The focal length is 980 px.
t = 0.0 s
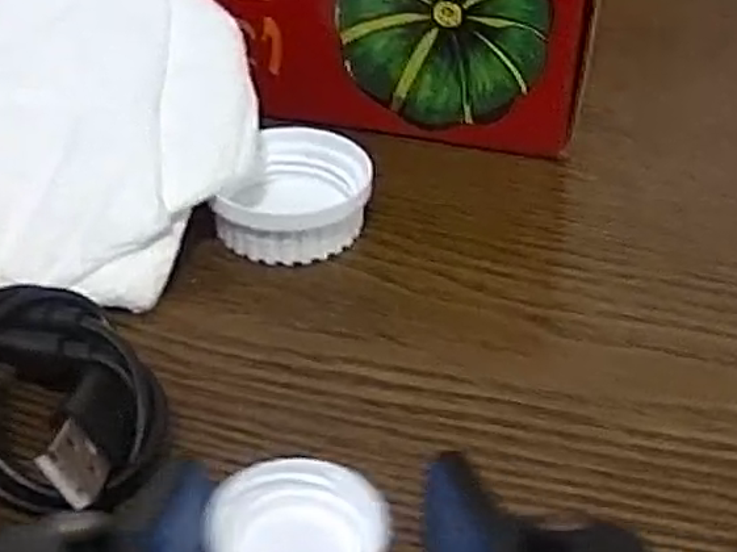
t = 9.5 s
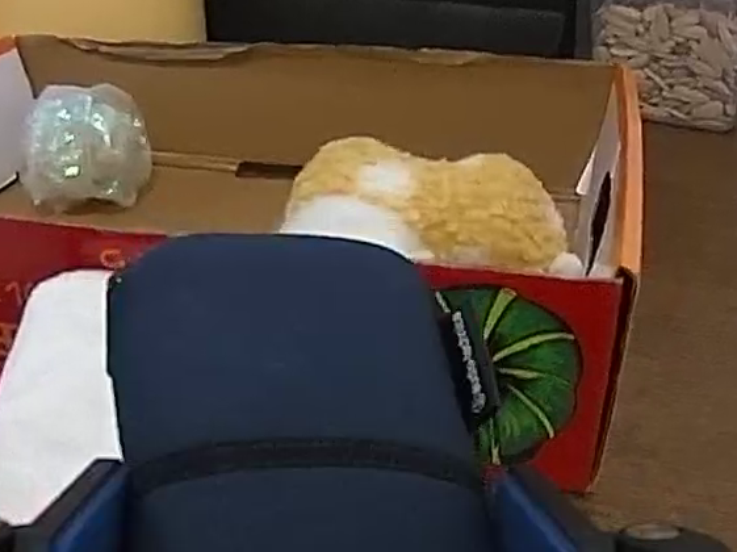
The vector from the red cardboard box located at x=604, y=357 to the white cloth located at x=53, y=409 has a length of 14.4 cm.
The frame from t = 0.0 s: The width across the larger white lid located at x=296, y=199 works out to 2.9 cm.
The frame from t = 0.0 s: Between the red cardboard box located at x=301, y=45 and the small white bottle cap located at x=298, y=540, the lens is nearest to the small white bottle cap.
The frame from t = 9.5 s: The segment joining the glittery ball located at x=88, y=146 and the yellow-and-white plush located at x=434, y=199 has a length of 17.9 cm.
